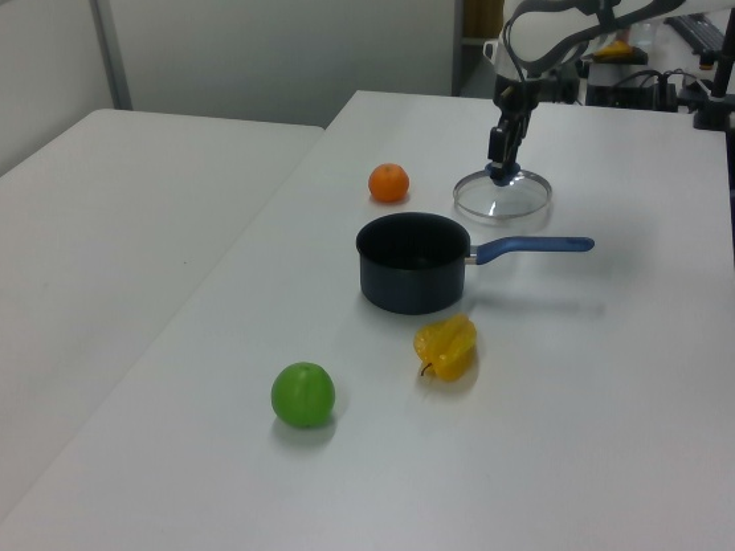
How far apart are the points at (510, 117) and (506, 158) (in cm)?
7.1
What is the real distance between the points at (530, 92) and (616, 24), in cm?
25.2
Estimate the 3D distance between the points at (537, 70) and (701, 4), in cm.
22.7
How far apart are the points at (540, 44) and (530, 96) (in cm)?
18.7
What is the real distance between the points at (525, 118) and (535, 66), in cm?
21.6
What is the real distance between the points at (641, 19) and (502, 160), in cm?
35.1
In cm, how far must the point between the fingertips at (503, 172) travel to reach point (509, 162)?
2.9
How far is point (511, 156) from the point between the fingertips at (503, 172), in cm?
3.4
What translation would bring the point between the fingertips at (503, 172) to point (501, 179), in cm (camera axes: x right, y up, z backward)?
-1.1, -1.6, 2.9
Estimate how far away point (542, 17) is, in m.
1.102
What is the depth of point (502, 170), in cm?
137.5
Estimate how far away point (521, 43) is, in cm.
113.1
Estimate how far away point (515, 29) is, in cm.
113.3
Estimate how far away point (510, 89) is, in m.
1.297
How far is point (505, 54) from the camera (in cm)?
126.4
